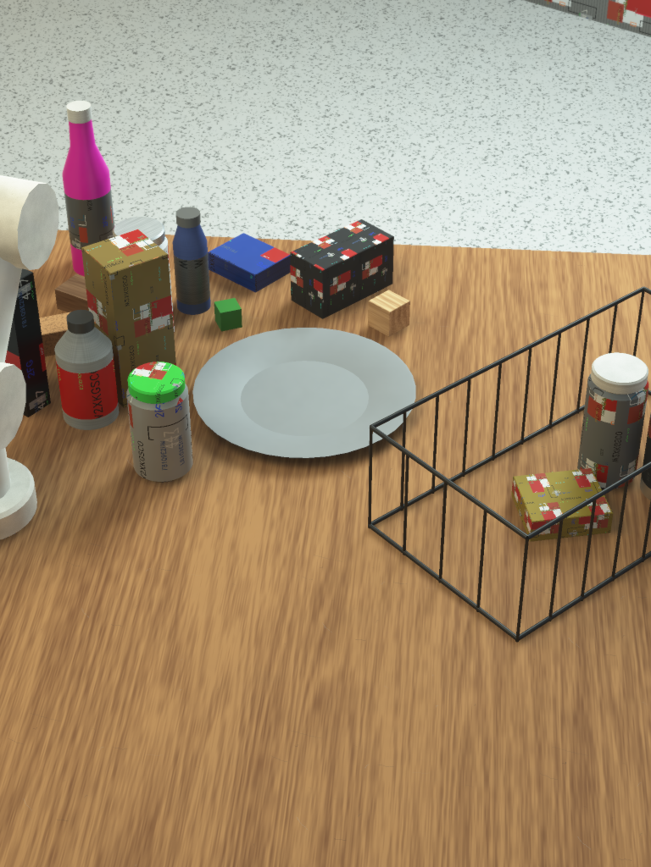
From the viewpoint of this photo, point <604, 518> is 1.7 meters away.
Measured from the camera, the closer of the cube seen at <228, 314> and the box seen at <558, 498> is the box.
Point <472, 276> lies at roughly 2.1 meters from the camera.
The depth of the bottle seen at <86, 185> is 2.0 meters.
